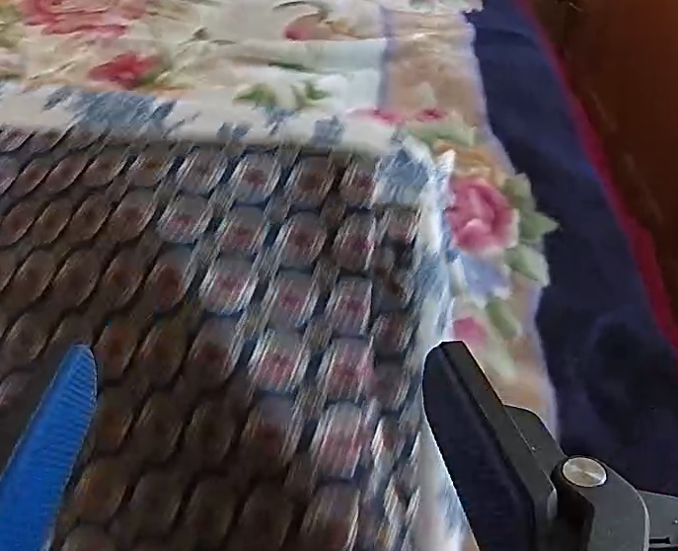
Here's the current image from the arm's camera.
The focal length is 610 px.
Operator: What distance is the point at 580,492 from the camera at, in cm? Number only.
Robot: 7.6
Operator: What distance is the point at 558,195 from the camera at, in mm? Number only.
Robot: 784
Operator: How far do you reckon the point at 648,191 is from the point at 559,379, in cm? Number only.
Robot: 103.8
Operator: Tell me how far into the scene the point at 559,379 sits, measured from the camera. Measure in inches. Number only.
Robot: 24.0
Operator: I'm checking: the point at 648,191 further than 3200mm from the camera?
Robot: no
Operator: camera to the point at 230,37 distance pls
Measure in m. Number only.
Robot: 0.883
